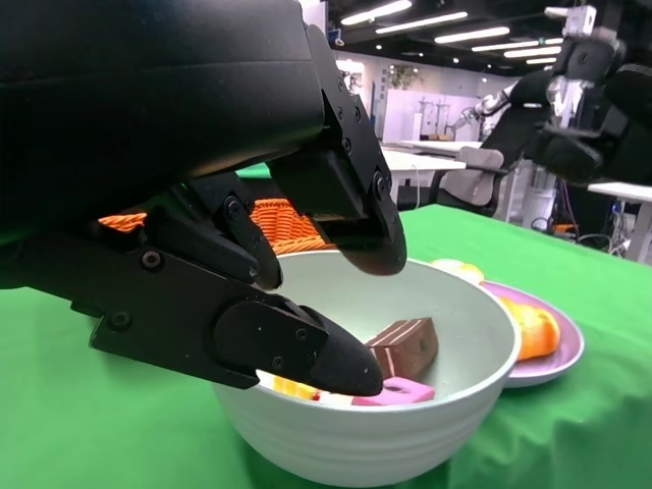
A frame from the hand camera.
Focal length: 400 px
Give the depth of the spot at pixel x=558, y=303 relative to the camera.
48.8 centimetres

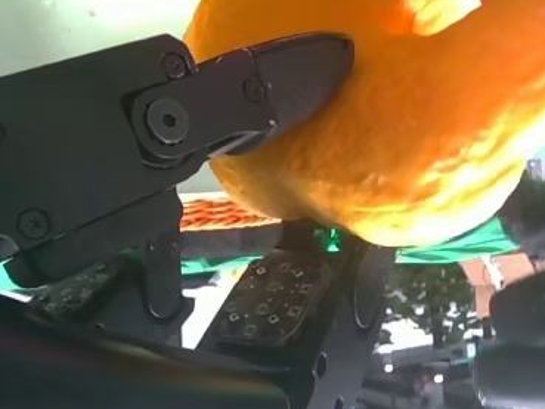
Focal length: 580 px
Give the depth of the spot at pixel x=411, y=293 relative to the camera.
467.5 centimetres

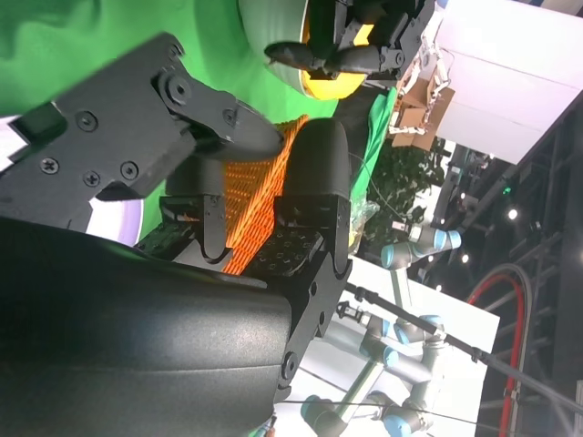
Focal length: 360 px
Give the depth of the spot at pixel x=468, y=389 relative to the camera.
181.4 centimetres

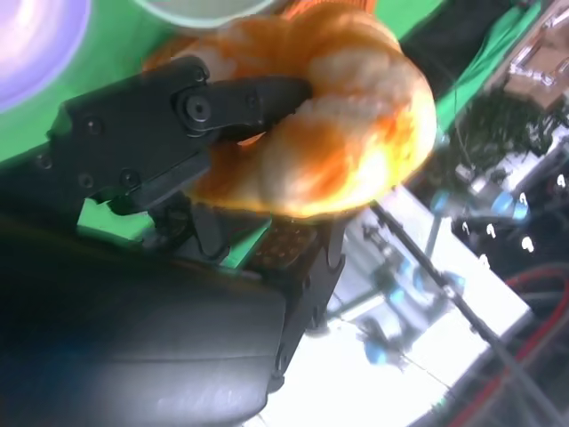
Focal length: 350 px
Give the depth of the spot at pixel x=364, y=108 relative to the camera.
9.7 centimetres

